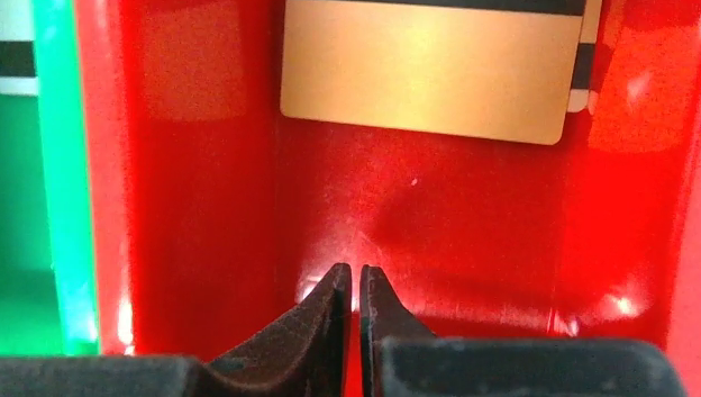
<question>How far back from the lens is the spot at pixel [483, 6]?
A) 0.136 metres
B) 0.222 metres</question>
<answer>A) 0.136 metres</answer>
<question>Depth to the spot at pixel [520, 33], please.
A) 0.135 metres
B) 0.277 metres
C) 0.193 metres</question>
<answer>A) 0.135 metres</answer>
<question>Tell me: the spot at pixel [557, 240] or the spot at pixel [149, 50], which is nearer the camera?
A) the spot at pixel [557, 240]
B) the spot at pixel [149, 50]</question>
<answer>B) the spot at pixel [149, 50]</answer>
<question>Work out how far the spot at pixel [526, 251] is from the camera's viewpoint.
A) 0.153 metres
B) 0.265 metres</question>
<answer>A) 0.153 metres</answer>
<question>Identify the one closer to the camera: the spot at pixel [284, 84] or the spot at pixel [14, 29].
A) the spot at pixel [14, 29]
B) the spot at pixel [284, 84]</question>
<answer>B) the spot at pixel [284, 84]</answer>
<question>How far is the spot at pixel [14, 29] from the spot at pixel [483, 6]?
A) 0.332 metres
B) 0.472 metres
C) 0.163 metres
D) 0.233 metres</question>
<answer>C) 0.163 metres</answer>
